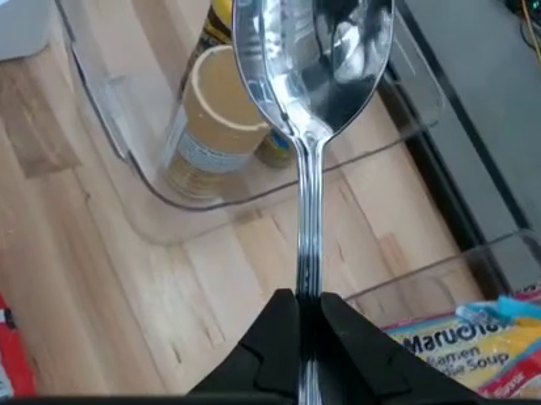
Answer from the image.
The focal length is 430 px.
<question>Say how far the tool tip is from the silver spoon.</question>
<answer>6.7 cm</answer>
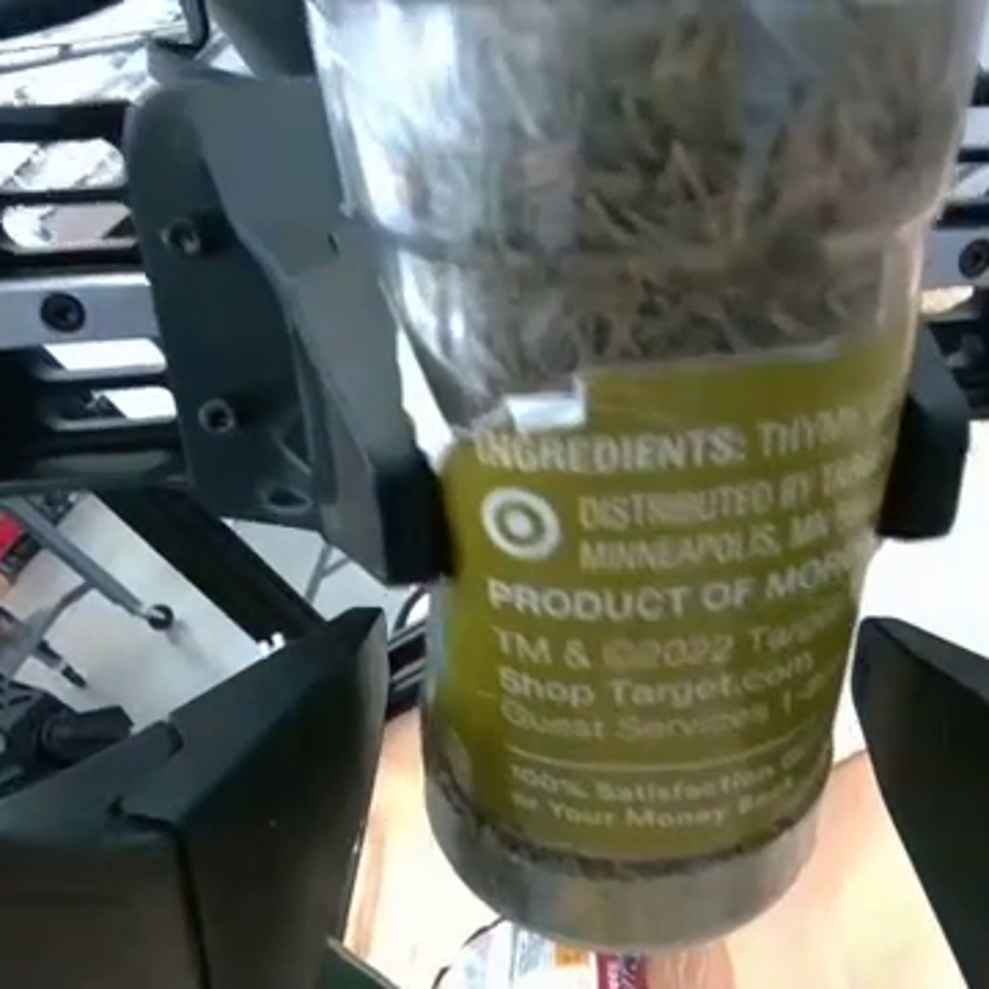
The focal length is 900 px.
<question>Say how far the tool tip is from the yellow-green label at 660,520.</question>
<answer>5.1 cm</answer>
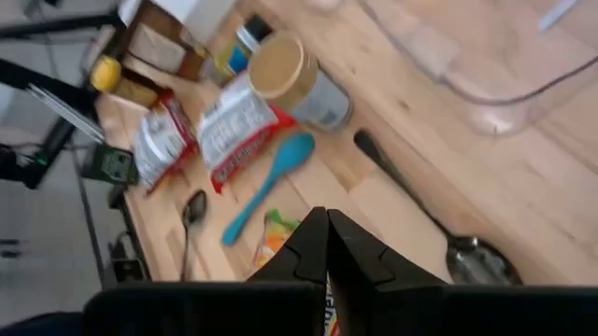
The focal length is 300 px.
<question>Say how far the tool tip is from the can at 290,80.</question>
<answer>16.7 cm</answer>
